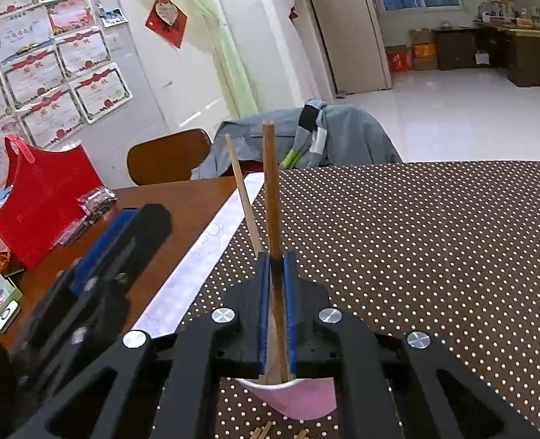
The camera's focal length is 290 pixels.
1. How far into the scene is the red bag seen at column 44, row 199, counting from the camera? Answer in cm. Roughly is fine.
I'd estimate 66 centimetres.
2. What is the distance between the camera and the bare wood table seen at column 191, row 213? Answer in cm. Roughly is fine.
The camera is 59 centimetres from the bare wood table seen at column 191, row 213.
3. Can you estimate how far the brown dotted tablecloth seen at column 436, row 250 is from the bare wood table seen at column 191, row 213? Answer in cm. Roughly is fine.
They're about 47 centimetres apart.
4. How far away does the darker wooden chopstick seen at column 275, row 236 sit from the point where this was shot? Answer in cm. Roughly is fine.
It's 12 centimetres away.
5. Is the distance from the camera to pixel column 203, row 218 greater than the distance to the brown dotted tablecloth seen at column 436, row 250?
yes
